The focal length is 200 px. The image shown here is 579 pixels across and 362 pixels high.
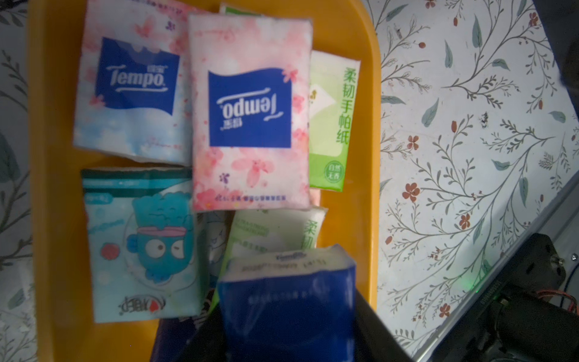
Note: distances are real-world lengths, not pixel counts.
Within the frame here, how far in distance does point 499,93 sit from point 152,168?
34.0cm

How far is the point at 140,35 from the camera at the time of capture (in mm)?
92

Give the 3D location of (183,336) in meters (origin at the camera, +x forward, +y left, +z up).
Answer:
(0.101, 0.053, -0.073)

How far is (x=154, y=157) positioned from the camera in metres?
0.098

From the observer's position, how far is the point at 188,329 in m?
0.103

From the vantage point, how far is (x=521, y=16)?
23.2 centimetres

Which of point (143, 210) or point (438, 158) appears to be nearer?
point (143, 210)

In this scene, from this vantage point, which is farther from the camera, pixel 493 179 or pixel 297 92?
pixel 493 179

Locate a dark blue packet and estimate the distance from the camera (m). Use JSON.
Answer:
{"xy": [286, 302], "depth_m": 0.063}

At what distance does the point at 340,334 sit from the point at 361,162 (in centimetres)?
8.0

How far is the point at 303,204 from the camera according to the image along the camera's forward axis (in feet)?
0.282

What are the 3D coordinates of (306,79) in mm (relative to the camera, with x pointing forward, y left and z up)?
(84, -7, 39)

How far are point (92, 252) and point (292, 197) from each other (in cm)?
9.7

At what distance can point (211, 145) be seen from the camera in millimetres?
80

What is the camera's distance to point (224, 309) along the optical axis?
6.3 centimetres

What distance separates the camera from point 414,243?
0.680 feet

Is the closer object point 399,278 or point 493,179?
point 399,278

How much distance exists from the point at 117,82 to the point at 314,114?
92 mm
